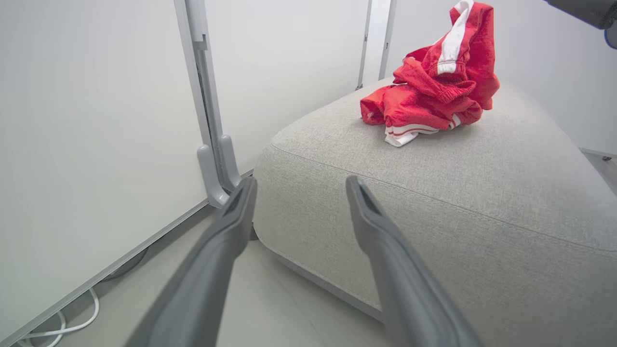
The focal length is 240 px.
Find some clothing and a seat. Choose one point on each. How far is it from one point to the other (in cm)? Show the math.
Clothing: pixel (429, 96), depth ≈ 34.4 cm
Seat: pixel (434, 202), depth ≈ 28.8 cm
Gap in the image plane ≈ 15.0 cm
Depth gap = 34.4 − 28.8 = 5.6 cm
Total distance = √(gap in the image plane² + depth gap²) = √(15.0² + 5.6²) = 16.0 cm
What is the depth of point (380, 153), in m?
0.352
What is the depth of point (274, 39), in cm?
74.4
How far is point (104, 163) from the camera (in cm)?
43.6
